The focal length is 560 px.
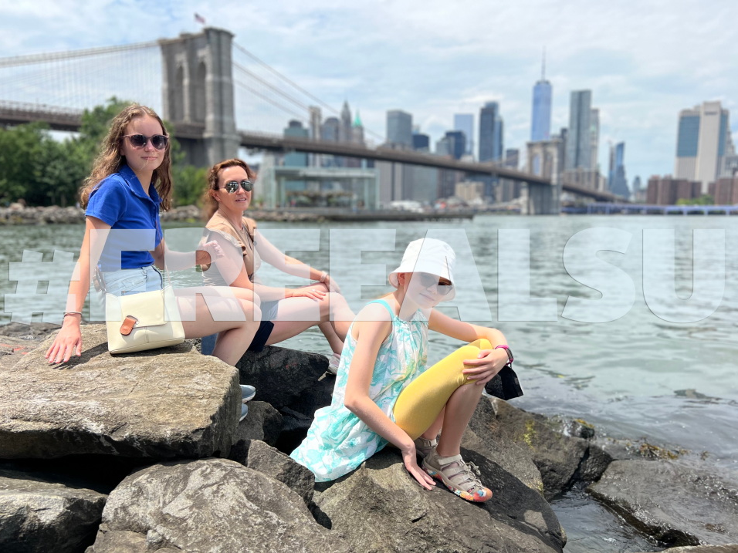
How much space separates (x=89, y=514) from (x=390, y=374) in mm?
1185

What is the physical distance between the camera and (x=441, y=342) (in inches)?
258

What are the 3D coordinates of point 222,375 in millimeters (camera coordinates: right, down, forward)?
(-589, 398, 2240)

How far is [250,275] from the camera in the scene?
3290mm

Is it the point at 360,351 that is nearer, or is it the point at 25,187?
the point at 360,351

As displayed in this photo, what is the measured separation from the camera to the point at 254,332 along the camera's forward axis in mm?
2746

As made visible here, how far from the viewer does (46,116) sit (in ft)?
133

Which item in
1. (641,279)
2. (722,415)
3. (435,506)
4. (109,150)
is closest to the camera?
(435,506)

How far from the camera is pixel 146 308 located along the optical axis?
231cm

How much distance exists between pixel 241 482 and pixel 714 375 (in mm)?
5632

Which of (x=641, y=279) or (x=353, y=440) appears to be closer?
(x=353, y=440)

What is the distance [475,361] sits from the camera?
82.5 inches

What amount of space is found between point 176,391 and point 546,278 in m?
12.0

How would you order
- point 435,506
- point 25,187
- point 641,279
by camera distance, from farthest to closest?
point 25,187 → point 641,279 → point 435,506

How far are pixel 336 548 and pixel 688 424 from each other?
3.88 metres

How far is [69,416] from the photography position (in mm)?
1972

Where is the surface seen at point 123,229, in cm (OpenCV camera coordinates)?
(-109, -21, 246)

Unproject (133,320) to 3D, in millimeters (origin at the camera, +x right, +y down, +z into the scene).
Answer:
(-981, 183, 2310)

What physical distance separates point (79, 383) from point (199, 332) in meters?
0.59

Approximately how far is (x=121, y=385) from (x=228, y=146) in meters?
43.6

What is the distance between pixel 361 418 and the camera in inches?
85.0

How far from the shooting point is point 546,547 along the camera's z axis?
221 cm

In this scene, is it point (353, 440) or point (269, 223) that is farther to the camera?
point (269, 223)
